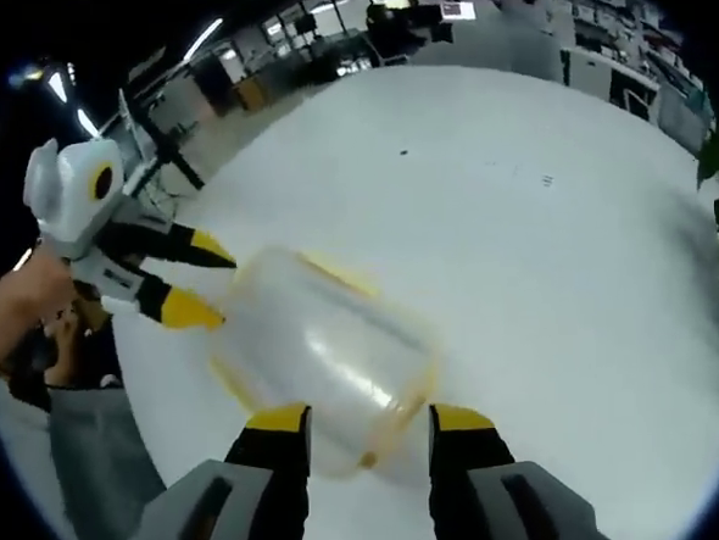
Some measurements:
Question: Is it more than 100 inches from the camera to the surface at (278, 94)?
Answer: Yes.

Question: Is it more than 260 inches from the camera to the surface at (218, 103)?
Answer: No.

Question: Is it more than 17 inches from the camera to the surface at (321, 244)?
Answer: No.

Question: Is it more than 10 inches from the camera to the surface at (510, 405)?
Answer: No.

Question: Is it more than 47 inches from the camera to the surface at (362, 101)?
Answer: No.

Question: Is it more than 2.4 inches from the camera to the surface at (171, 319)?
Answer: Yes.

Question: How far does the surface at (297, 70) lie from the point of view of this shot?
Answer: 147.1 inches.

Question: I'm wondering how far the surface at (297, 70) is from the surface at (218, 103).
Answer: 70.0 inches.

